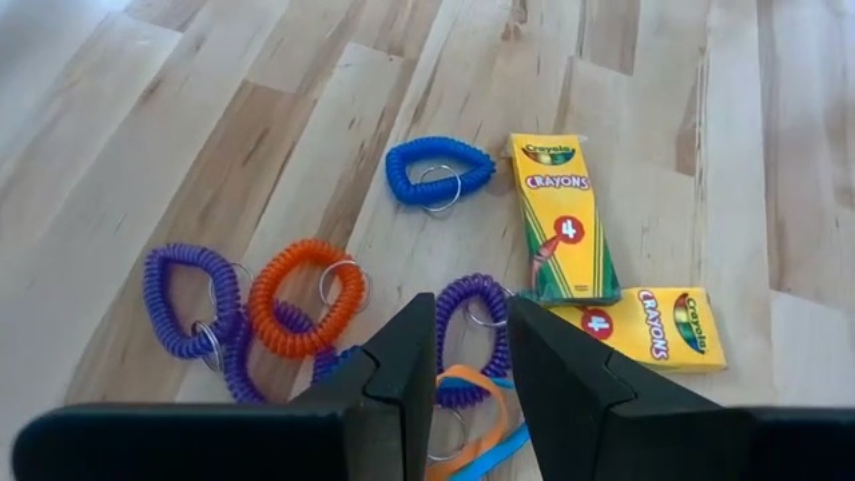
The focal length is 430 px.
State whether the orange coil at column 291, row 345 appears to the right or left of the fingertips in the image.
left
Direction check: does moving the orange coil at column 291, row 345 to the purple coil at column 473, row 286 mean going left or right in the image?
right
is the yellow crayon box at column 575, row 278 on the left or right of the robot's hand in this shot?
right
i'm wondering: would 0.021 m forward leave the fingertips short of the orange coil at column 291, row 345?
yes
